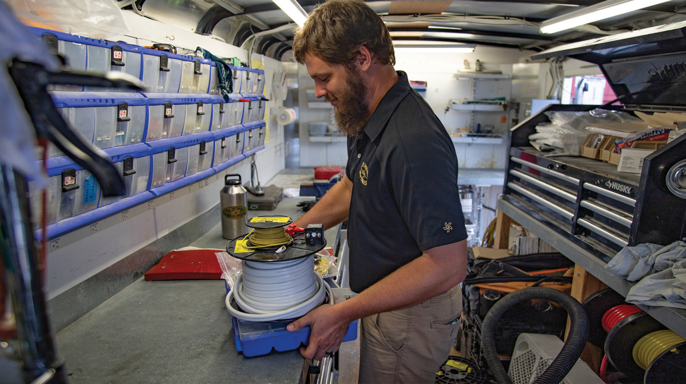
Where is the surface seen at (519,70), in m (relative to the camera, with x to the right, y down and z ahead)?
(2.67, -1.85, 6.28)

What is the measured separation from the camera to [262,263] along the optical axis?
1244 millimetres

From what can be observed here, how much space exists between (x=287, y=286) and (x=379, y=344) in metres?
0.54

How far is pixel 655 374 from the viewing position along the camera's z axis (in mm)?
1885

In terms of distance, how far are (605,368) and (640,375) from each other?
0.16 meters

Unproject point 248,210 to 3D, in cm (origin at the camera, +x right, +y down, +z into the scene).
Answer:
(-77, 15, 339)

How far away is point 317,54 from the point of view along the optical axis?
1410mm

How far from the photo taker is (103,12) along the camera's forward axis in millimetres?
1298

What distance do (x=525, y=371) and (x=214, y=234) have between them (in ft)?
7.11

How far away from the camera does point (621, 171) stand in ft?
7.91

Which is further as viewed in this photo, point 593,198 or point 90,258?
point 593,198

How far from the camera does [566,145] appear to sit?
126 inches

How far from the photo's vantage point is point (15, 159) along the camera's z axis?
1.23 feet

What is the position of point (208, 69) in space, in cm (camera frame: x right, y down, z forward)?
(-81, -74, 248)

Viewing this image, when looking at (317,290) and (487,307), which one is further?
(487,307)

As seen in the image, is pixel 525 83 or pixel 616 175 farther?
pixel 525 83

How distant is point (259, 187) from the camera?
140 inches

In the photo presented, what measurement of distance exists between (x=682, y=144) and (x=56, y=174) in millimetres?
2620

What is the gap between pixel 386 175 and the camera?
134 centimetres

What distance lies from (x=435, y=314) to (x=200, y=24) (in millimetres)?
2653

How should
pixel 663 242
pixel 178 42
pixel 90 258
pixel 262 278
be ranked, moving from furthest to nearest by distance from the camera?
pixel 178 42 > pixel 663 242 > pixel 90 258 > pixel 262 278

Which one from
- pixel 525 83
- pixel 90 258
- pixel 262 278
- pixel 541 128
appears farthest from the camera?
pixel 525 83

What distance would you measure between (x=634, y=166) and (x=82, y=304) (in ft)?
9.34
